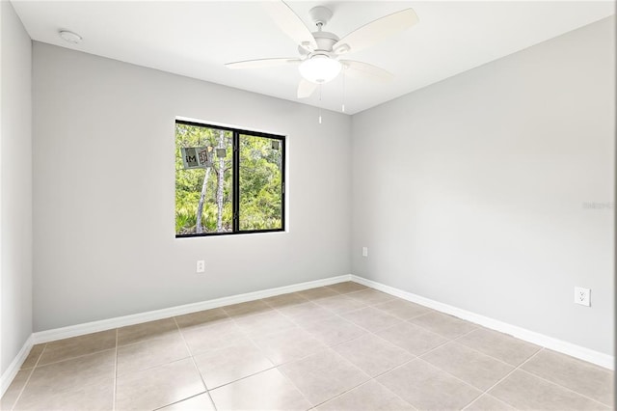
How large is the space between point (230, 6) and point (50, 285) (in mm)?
2581

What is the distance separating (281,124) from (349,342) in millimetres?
2519

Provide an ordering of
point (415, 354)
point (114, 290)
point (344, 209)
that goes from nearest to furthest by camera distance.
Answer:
point (415, 354)
point (114, 290)
point (344, 209)

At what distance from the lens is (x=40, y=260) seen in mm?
2648

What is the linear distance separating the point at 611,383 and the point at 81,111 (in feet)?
14.7

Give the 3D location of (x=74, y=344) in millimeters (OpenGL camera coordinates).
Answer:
(-1852, -1104, -2613)

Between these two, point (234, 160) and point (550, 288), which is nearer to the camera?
point (550, 288)

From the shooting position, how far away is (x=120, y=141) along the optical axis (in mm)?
2967

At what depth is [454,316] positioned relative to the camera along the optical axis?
10.6ft

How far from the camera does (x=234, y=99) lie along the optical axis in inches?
141

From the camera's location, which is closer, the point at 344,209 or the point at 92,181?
the point at 92,181

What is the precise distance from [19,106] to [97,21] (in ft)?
2.69

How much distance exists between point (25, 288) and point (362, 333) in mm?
2661

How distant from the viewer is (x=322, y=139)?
14.1ft

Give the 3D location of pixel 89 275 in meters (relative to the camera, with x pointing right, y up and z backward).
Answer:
(-1.89, -0.60, -2.84)

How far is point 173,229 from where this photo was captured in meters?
3.24

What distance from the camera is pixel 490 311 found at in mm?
2973

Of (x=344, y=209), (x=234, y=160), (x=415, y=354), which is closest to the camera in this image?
(x=415, y=354)

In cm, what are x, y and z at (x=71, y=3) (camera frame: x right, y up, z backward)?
(-158, 135, -221)

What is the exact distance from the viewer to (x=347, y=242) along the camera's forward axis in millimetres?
4582

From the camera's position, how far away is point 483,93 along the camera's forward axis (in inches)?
118

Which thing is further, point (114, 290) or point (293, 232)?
point (293, 232)

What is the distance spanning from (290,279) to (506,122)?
2.78 metres
